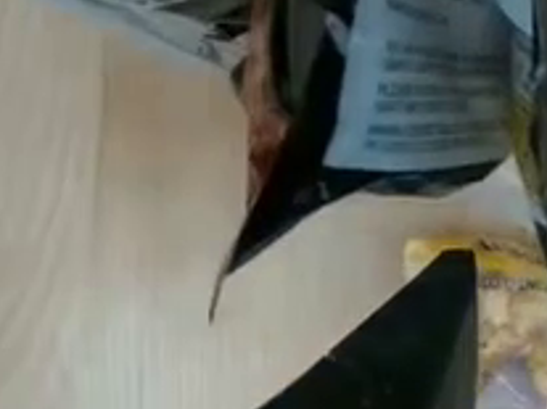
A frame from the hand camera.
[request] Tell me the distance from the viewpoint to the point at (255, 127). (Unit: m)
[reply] About 0.111m
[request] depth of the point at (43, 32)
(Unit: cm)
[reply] About 19.2cm
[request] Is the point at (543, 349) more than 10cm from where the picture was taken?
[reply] Yep
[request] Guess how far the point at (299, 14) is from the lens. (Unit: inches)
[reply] About 4.0in
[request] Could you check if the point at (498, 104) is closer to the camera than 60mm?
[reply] Nope
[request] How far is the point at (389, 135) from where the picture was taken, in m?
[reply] About 0.105m
